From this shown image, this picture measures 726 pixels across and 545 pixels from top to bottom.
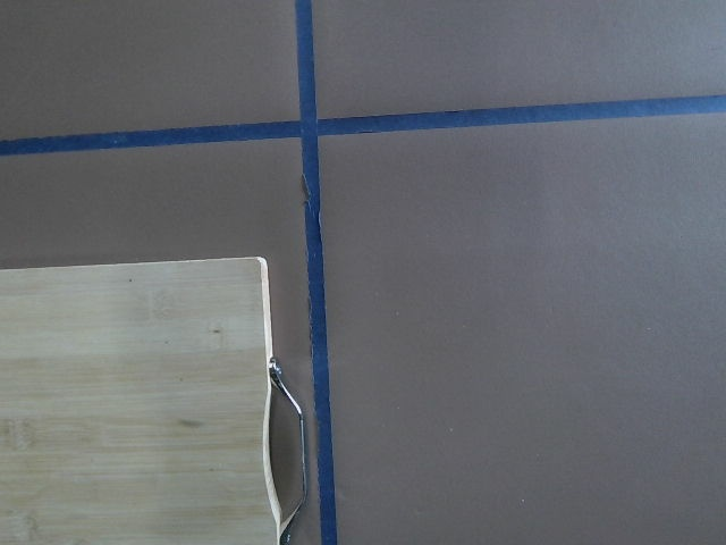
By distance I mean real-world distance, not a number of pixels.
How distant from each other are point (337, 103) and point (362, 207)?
6.7 cm

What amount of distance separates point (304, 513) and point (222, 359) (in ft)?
0.371

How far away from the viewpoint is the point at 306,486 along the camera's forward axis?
333 mm

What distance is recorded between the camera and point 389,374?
33.2 cm

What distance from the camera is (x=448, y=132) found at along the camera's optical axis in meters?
0.326

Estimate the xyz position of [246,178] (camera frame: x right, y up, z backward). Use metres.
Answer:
(-0.074, 0.058, -0.332)

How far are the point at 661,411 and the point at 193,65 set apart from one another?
1.201 ft

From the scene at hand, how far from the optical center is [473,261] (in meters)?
0.328

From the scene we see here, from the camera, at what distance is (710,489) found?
0.326 m

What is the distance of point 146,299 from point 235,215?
75mm

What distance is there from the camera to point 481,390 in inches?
13.00

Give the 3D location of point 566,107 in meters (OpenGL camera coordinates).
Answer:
(0.126, 0.101, -0.323)

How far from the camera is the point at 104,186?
0.335m

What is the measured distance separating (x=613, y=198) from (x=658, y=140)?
45 millimetres

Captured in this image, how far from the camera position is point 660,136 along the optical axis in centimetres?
32.2

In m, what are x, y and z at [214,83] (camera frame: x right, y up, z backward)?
(-0.094, 0.118, -0.331)

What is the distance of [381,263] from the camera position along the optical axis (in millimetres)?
330

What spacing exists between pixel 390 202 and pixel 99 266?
185 millimetres
